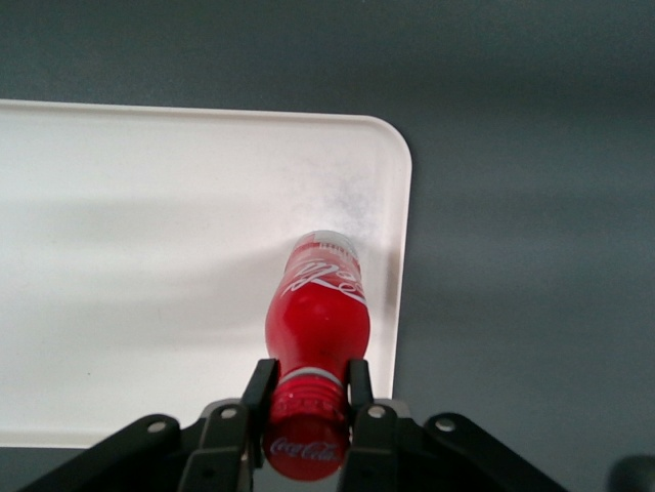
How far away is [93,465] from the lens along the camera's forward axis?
8.8 centimetres

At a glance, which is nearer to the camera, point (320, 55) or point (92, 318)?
point (320, 55)

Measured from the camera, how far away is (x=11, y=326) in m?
0.301

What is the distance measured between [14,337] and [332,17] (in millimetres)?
334

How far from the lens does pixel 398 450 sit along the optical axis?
9.2cm

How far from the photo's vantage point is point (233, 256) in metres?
0.292

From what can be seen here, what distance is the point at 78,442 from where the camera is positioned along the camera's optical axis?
32.5 cm

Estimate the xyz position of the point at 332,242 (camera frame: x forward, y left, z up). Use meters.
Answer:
(0.260, 0.000, 0.003)

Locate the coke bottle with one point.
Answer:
(318, 317)

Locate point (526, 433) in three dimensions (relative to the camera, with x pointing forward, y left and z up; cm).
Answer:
(33.8, -16.8, -16.2)

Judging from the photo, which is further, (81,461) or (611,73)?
(611,73)

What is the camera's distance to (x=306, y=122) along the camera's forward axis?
0.271 meters

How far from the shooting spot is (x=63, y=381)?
31.4 cm

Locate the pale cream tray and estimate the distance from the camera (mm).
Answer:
(155, 256), 291 mm

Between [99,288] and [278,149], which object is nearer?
[278,149]

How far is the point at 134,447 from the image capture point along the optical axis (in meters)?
0.095

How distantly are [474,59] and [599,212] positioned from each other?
0.484 feet

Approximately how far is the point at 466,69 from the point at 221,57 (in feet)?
0.541

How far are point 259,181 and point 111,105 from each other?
112 millimetres
